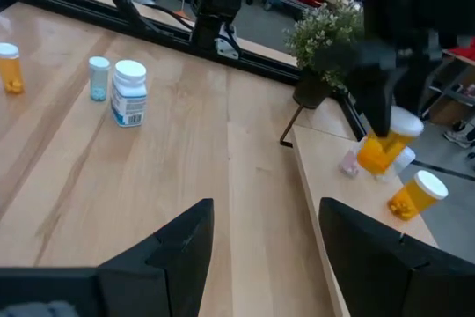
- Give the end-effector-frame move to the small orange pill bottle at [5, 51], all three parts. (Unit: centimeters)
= left: 29.7, up: 5.8, forward: 27.3
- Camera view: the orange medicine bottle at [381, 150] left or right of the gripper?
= right
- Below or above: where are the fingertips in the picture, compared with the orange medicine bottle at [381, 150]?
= below
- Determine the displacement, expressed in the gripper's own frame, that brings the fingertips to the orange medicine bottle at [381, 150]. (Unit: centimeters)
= right: 14.4, down: 4.3, forward: 19.6
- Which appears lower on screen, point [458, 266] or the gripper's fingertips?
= point [458, 266]
